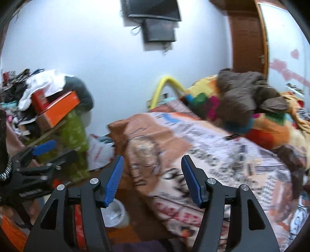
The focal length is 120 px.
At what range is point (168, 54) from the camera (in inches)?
49.57

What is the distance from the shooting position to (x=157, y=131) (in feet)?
1.71

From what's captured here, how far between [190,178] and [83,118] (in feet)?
4.05

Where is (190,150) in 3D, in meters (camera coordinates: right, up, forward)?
(0.147, -0.086, 0.435)

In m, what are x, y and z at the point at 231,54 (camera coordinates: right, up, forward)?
(1.866, 1.715, 1.922)

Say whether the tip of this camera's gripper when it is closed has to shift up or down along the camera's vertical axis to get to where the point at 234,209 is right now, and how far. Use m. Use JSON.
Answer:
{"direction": "down", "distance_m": 0.021}

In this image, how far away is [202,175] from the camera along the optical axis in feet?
0.27

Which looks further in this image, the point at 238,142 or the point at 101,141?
the point at 101,141

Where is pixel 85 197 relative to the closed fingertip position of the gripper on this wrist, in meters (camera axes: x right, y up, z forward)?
(-0.043, -0.007, -0.072)

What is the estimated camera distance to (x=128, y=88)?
121.4 centimetres

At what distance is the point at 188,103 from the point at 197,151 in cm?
51.4

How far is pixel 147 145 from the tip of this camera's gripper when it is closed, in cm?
34.3

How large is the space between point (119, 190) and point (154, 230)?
16.01 inches

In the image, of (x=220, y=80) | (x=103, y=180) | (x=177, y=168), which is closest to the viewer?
(x=103, y=180)

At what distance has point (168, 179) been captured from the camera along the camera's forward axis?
0.37 meters

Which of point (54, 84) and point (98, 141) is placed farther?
point (98, 141)

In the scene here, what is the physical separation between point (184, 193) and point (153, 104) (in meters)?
1.15

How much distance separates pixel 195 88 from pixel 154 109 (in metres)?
0.37

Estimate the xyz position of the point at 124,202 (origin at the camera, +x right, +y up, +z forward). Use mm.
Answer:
(-189, -529, 724)

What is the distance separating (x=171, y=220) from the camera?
298mm

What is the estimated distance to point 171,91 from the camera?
153.4 cm

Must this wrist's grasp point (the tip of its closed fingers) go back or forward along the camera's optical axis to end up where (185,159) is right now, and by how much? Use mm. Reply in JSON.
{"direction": "back", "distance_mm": 22}

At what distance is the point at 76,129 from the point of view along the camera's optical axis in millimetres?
659

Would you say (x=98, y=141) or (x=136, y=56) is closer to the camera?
(x=98, y=141)

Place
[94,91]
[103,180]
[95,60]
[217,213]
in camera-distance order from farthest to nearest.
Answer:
[94,91], [95,60], [103,180], [217,213]

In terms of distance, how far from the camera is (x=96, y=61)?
91.0 centimetres

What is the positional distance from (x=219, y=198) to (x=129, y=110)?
1333mm
